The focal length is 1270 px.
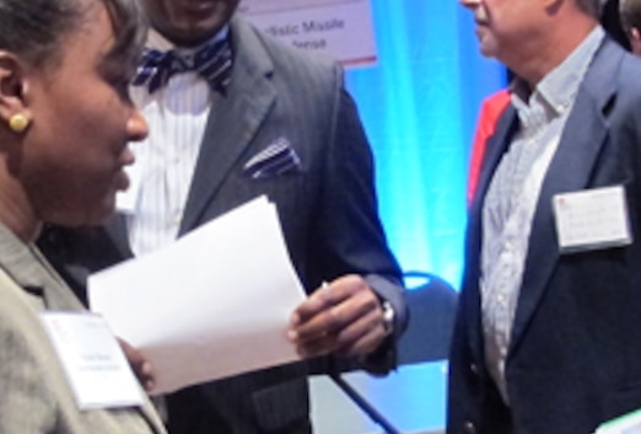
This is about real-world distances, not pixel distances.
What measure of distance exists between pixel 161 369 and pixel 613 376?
1.07m

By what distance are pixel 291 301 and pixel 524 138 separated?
1164mm

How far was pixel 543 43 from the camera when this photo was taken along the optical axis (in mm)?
2630

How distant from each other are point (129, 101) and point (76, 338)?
236 mm

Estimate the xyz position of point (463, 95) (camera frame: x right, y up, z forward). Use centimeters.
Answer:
(67, 57, 592)

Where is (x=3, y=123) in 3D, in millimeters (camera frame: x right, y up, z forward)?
(-260, 76, 1069)

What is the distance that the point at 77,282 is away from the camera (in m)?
1.82

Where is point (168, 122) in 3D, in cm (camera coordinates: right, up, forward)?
(-22, 14, 189)

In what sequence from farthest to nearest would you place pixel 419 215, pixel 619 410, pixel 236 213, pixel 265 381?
pixel 419 215 → pixel 619 410 → pixel 265 381 → pixel 236 213

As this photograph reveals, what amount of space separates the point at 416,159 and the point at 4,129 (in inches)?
193

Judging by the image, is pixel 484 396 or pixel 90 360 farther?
pixel 484 396

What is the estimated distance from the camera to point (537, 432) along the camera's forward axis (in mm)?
2383

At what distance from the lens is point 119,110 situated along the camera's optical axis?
3.72 feet

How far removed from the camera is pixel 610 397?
2363mm

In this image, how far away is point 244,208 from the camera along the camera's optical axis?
1.59m

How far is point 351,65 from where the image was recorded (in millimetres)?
5037

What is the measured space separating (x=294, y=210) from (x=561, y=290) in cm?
71

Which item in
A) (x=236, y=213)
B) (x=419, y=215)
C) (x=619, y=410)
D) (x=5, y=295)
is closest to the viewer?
(x=5, y=295)

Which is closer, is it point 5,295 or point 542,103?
point 5,295

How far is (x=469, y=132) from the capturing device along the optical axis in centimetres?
595

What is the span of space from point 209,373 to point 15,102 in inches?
25.8

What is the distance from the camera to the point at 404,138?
234 inches

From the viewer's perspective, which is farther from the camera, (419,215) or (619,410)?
(419,215)
